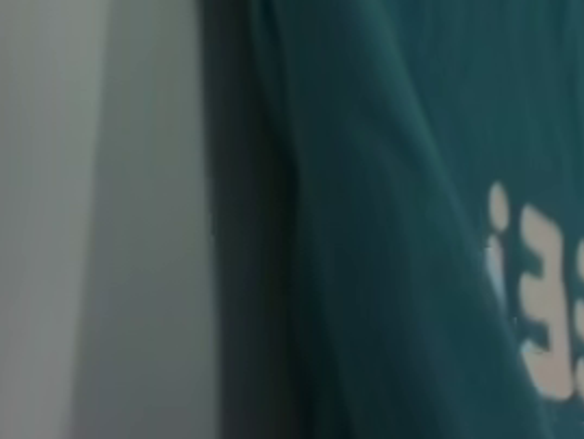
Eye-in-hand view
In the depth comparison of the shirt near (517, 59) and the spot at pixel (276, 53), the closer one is the spot at pixel (276, 53).
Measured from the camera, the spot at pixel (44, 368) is eight inches away.
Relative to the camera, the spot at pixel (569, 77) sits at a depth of seventeen inches.
